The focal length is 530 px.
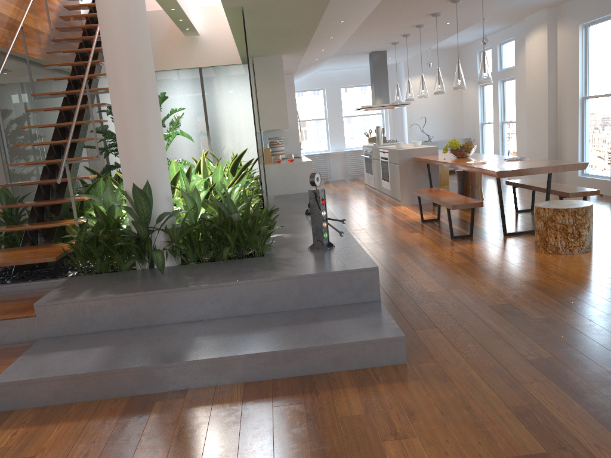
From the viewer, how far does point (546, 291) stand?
12.0ft

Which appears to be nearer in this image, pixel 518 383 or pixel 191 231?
pixel 518 383

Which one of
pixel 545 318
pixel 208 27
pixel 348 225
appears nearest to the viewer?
pixel 545 318

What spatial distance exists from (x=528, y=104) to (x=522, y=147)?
0.89 metres

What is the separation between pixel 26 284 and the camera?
3.70 m

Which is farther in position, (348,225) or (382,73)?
(382,73)

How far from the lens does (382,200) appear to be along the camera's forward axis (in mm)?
8676

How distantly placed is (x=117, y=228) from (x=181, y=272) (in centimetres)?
62

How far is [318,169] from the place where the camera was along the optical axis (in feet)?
40.9

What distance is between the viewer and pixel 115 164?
657 cm

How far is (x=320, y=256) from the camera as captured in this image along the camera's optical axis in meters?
3.67

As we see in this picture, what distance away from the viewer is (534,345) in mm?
2829

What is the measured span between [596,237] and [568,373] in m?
2.95

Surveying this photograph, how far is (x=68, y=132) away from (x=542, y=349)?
4.64 meters

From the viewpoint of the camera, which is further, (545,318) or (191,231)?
(191,231)

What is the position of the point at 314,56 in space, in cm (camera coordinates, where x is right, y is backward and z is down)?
(13, -818, -267)

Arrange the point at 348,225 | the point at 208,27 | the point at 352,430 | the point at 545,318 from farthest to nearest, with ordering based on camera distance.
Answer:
the point at 208,27
the point at 348,225
the point at 545,318
the point at 352,430

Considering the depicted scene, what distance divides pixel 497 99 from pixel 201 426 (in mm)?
9521

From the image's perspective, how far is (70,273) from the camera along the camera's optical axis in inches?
156

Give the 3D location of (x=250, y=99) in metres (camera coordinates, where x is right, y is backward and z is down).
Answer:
(-0.82, -7.88, -1.93)

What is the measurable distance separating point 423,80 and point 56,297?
5.88m

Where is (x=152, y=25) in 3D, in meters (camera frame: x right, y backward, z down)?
(-2.17, -7.52, -2.89)

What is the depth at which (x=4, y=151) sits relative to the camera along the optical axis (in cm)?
511
